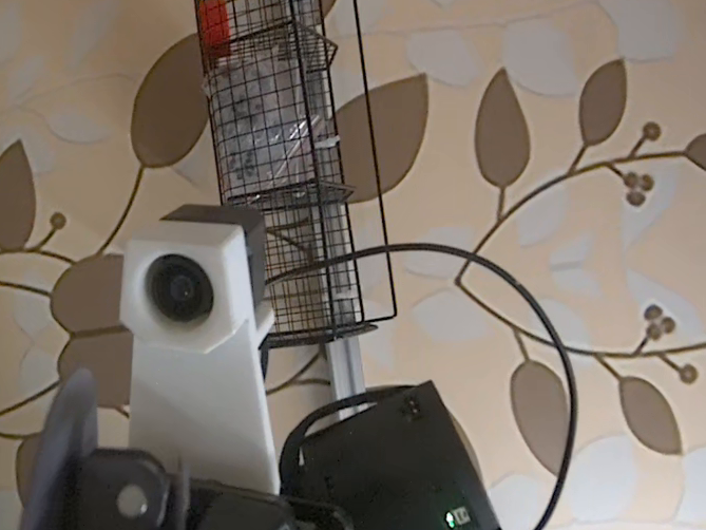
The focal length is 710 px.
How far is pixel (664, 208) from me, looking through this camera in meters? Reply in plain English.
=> I'd estimate 0.801m.
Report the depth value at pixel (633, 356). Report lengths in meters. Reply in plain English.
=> About 0.790m.
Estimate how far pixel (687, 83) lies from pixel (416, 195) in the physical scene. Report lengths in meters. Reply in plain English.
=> Looks like 0.286m.
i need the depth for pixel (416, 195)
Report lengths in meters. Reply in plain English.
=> Approximately 0.760m.
